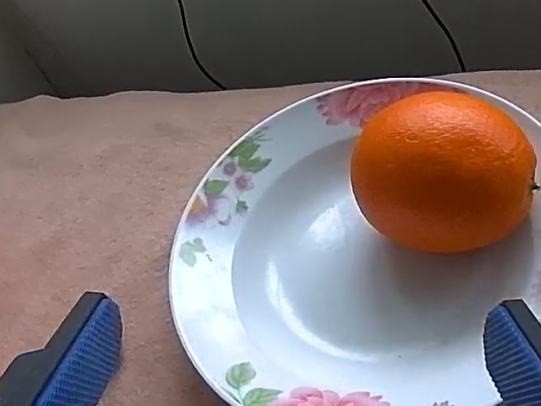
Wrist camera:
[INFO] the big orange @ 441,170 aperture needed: 71 millimetres
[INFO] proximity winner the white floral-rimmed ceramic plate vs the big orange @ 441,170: The big orange
